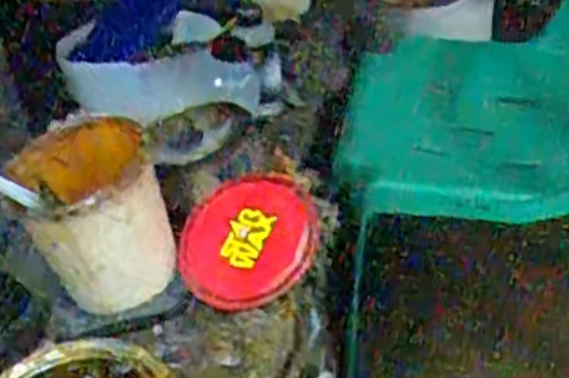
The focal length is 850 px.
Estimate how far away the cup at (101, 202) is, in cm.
54.5
